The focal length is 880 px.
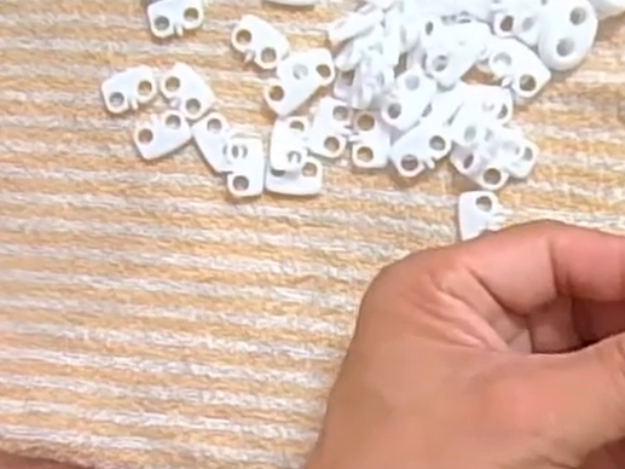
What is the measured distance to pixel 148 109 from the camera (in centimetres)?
28.4

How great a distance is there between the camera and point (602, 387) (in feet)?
0.68

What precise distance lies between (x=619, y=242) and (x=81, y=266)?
0.17m

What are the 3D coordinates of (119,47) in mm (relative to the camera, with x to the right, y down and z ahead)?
(-65, -63, 287)

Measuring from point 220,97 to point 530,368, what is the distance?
0.437 ft

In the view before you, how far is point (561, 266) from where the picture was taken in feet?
0.75

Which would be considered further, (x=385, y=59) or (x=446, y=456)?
(x=385, y=59)

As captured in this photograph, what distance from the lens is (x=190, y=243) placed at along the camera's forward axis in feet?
0.94

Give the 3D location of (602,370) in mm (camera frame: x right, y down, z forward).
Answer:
(67, 31, 210)

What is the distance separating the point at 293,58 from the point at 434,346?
108mm

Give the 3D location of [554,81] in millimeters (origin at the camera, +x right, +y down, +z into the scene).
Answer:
(75, -48, 274)

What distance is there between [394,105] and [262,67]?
45 mm

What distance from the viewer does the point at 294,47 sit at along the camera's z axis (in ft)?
0.92

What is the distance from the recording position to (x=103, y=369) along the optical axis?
28.9 cm

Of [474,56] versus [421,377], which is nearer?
[421,377]

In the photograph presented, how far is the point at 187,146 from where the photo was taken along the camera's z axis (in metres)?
0.28

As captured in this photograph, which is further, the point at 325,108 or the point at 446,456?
the point at 325,108

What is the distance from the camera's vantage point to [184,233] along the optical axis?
0.940 ft

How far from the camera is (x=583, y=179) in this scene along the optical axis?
275 mm

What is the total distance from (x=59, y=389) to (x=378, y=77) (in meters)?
0.15

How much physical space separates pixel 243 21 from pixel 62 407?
14.1cm
